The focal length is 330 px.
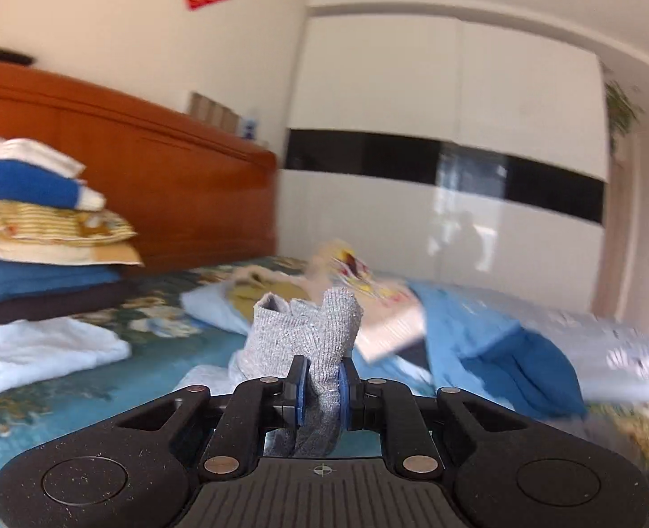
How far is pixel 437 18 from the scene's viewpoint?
170.7cm

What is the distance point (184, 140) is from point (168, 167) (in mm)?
152

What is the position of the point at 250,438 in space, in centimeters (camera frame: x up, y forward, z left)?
(-4.0, 6.8, 1.7)

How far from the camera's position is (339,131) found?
2.013m

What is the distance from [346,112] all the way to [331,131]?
0.525 ft

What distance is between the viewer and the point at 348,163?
2007mm

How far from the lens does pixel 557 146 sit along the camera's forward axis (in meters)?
1.541

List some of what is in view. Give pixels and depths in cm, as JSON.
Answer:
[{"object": "grey garment", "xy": [322, 336], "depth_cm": 14.7}]

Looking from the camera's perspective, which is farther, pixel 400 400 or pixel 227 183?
pixel 227 183

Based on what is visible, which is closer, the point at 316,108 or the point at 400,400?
the point at 400,400

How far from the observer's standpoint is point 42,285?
1.559ft

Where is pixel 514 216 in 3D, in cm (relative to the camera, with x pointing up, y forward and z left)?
(28.6, 168.7, -108.1)

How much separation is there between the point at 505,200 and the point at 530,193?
166 millimetres

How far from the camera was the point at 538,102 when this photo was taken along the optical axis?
61.15 inches

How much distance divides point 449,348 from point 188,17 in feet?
5.392

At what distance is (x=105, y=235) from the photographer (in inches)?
24.59

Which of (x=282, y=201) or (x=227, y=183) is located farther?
(x=282, y=201)

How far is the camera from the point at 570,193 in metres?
1.537
